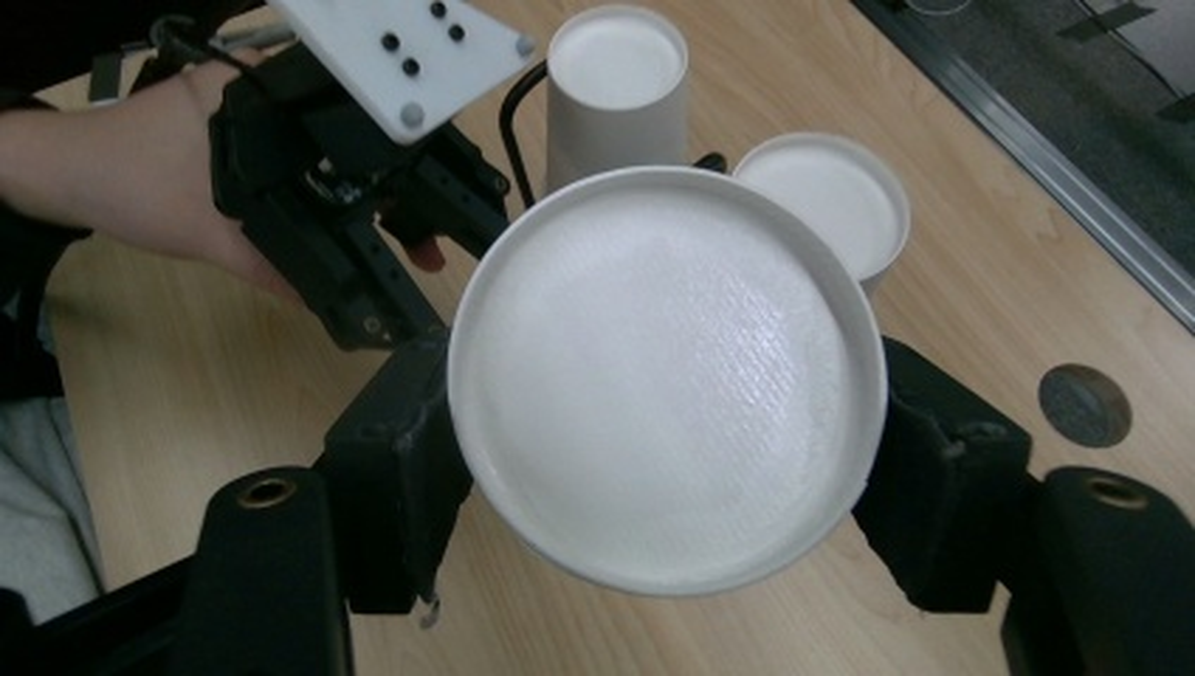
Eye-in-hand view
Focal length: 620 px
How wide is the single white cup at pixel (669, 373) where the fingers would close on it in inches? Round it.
The single white cup at pixel (669, 373): about 2 inches.
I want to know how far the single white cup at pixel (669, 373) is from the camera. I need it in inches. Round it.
Roughly 3 inches.
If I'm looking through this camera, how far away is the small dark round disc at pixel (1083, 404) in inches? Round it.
14 inches or so.
